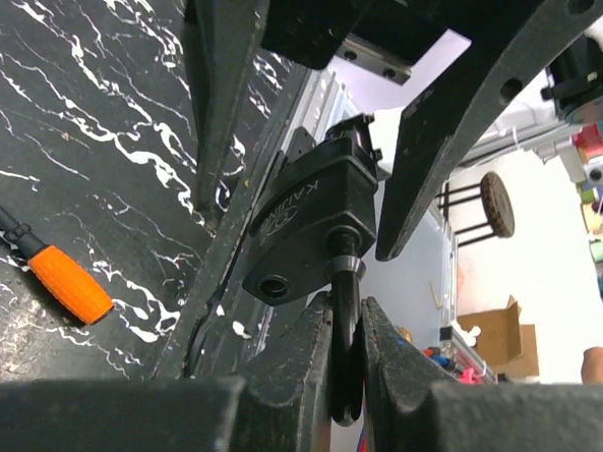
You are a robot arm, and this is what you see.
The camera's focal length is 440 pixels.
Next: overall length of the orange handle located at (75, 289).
It's 63 millimetres long.
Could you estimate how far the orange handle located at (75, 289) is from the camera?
It's roughly 317 millimetres from the lens.
